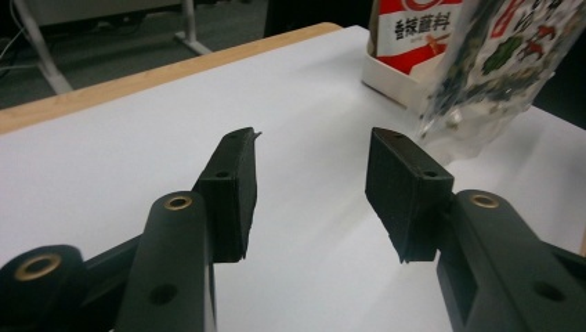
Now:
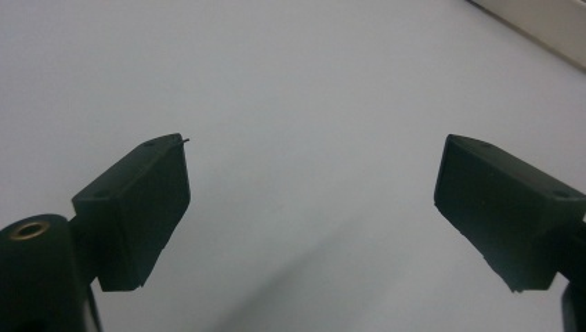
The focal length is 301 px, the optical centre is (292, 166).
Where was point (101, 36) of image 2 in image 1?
[76, 171]
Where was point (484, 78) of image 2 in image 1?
hidden
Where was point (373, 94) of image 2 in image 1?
[294, 190]
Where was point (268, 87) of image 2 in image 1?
hidden
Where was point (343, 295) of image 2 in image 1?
out of view
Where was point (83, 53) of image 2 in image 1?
[62, 189]
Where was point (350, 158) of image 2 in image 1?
[273, 250]
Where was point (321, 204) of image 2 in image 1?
[250, 293]
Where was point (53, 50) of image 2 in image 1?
[37, 190]
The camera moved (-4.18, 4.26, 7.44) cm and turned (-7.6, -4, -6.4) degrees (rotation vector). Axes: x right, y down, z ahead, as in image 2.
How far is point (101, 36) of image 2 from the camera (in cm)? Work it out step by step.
Same point in image 1: (76, 171)
Lens distortion: small
Corrected for the turn = (76, 171) rotated by (7.6, 4, 6.4) degrees = (107, 109)
Disparity in y = 109 - 36 = 73 px
Pixels from centre = 109 - 166 = -57 px
Depth = (focal length * move down - pixels from centre * move ahead) / disparity = (301 * 4.26 - (-57) * 7.44) / 73 = (1282.26 - (-424.08)) / 73 = 1706.34 / 73 = 23.4 cm
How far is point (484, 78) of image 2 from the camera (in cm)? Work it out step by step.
Same point in image 1: hidden, so can't triangulate
Estimated depth ~ 28.7 cm
